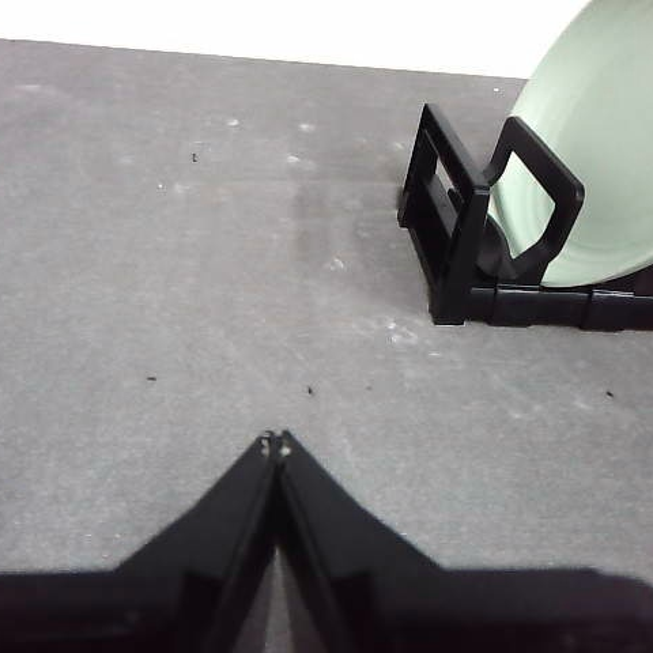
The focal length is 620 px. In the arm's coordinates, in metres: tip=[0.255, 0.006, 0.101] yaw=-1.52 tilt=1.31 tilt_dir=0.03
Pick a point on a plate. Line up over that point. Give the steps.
Plate: at (611, 98)
Where the gripper would land: below the image
Offset right in the image ≈ 0.195 m
Offset up in the image ≈ 0.277 m
Image right, in the arm's axes = (cos(yaw), sin(yaw)) = (cos(-1.52), sin(-1.52)) = (0.051, -0.999)
Image up, in the arm's axes = (-sin(yaw), cos(yaw)) = (0.999, 0.051)
Move = offset right × image right + offset up × image up = 0.195 × (0.051, -0.999) + 0.277 × (0.999, 0.051) = (0.287, -0.181) m
New position = tip + move = (0.255, 0.006) + (0.287, -0.181) = (0.542, -0.175) m
Length of the move = √(0.287² + (-0.181)²) = 0.339 m
Lined up before the move (within 0.02 m)? 0.339 ≥ 0.02, so no
